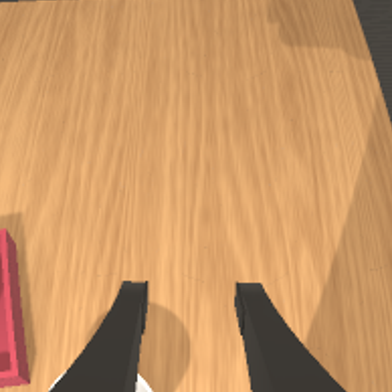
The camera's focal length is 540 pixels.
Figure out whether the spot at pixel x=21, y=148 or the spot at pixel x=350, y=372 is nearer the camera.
The spot at pixel x=350, y=372.
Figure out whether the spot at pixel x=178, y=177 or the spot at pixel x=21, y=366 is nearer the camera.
The spot at pixel x=21, y=366.
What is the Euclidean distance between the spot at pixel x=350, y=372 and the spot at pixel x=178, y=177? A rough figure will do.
0.28 meters.
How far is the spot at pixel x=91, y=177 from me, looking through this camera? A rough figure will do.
0.59 meters.
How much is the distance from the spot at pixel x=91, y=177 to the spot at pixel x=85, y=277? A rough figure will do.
0.12 meters.
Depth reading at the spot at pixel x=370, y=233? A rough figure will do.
0.55 meters.
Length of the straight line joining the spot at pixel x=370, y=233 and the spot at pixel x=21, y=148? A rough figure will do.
0.41 meters.
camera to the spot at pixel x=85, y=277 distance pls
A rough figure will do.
0.53 meters.
